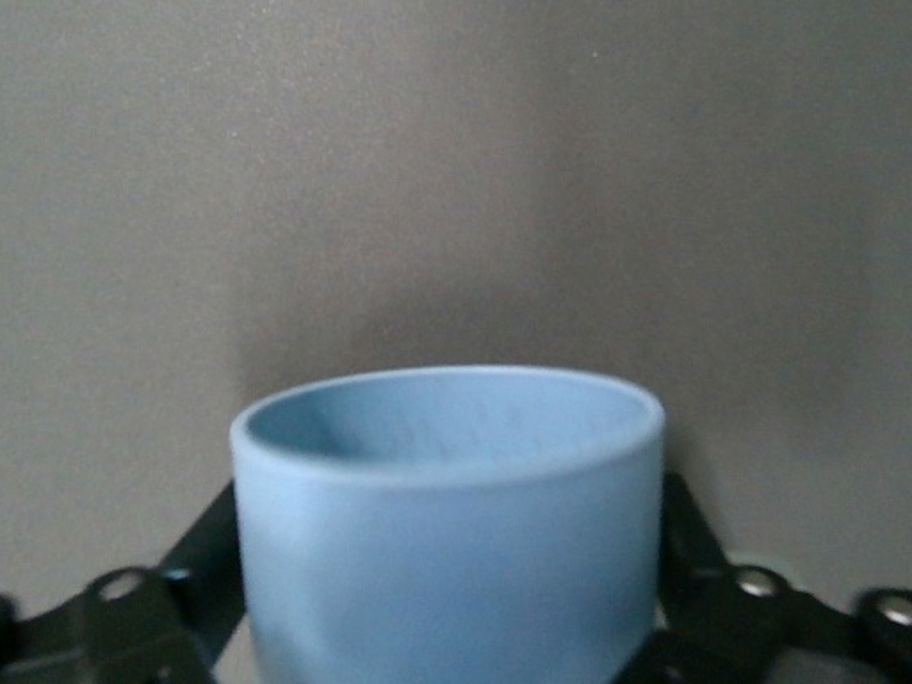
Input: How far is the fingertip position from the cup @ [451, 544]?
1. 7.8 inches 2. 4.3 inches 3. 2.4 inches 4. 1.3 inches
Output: 3
